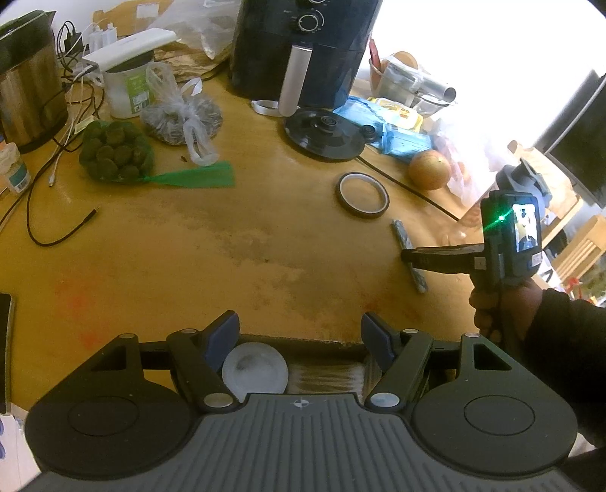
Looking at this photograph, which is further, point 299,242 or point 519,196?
point 299,242

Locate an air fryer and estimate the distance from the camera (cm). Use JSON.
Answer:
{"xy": [303, 45], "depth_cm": 34.0}

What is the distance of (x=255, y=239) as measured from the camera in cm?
32.3

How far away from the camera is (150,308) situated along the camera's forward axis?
0.812ft

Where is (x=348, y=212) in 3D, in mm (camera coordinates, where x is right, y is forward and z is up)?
(62, 376, 54)

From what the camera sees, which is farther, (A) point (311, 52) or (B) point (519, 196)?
(A) point (311, 52)

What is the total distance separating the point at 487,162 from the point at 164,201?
0.529 metres

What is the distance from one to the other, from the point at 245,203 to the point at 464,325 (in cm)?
32.5

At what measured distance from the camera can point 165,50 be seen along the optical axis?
0.398 metres

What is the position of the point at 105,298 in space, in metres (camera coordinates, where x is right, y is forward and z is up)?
(-0.203, 0.241, -0.048)

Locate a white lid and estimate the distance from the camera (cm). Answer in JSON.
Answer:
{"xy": [255, 370], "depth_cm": 19.5}

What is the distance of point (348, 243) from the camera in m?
0.352

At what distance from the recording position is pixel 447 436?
4.4 cm

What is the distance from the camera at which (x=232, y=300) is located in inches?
11.03

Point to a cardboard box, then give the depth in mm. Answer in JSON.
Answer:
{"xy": [321, 375], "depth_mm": 222}

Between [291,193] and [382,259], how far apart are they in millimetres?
146

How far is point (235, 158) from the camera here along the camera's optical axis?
373mm

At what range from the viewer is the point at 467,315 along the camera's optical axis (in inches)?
13.12

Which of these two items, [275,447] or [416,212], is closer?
[275,447]

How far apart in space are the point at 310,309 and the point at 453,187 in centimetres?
35.1
